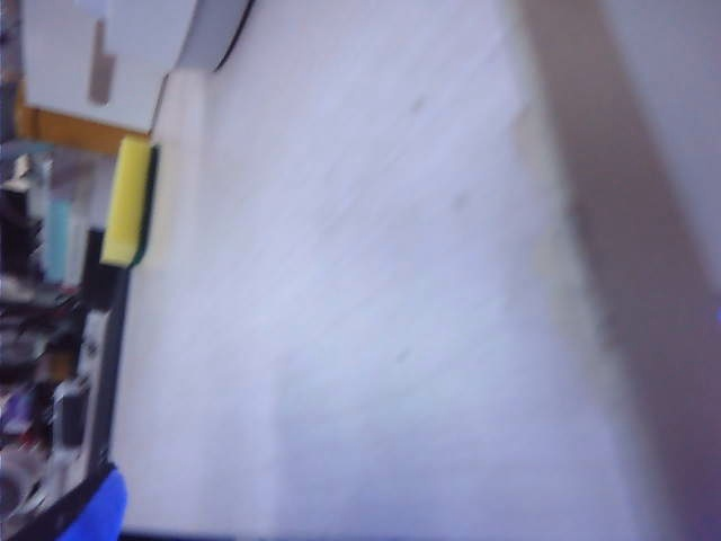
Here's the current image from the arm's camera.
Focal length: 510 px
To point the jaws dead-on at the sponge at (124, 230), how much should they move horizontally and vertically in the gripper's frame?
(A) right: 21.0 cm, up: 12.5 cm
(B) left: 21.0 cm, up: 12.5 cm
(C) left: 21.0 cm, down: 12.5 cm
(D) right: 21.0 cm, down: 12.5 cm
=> C
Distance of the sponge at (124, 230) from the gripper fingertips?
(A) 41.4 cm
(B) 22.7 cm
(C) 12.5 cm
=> A
